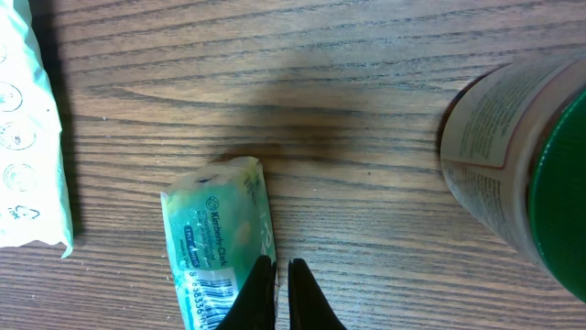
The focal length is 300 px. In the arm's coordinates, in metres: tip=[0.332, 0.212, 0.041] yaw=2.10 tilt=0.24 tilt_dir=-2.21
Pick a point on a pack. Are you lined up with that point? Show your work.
Pack: pixel (215, 239)
Going straight down, the gripper lands at: (300, 215)
Gap right in the image ~ -0.023 m
Gap up in the image ~ 0.012 m (as if seen from straight overhead; perspective puts the point's pixel below the landing spot)
Image right, in the arm's axes = (cos(yaw), sin(yaw)) = (cos(2.10), sin(2.10)) = (-0.505, 0.863)
Image up, in the arm's axes = (-sin(yaw), cos(yaw)) = (-0.863, -0.505)
Move = gap right * image right + gap up * image up = -0.023 * (-0.505, 0.863) + 0.012 * (-0.863, -0.505) = (0.001, -0.026) m
Target = tip + move = (0.332, 0.212) + (0.001, -0.026) = (0.333, 0.186) m
Distance to move = sqrt(0.001**2 + (-0.026)**2) = 0.026 m
Lined up (within 0.02 m)? 0.026 >= 0.02, so no
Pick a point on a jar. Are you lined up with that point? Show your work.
Jar: pixel (522, 157)
Going straight down, the gripper lands at: (300, 215)
Gap right in the image ~ 0.056 m
Gap up in the image ~ 0.041 m
Image right, in the arm's axes = (cos(yaw), sin(yaw)) = (cos(2.10), sin(2.10)) = (-0.505, 0.863)
Image up, in the arm's axes = (-sin(yaw), cos(yaw)) = (-0.863, -0.505)
Move = gap right * image right + gap up * image up = 0.056 * (-0.505, 0.863) + 0.041 * (-0.863, -0.505) = (-0.064, 0.028) m
Target = tip + move = (0.332, 0.212) + (-0.064, 0.028) = (0.268, 0.240) m
Distance to move = sqrt((-0.064)**2 + 0.028**2) = 0.070 m
Lined up (within 0.02 m)? 0.070 >= 0.02, so no
